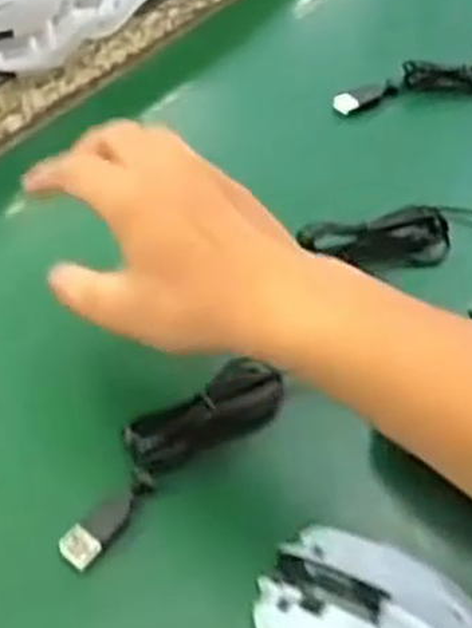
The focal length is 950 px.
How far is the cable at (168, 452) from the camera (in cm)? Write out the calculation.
Endpoints: (58, 552), (277, 373)
True size ≈ 12.5 cm
Size in pixels = √((277 − 58)² + (552 − 373)²) = 283 px
Distance = focal length × true size ÷ size in pixels = 950 × 12.5 ÷ 283 = 42.0 cm
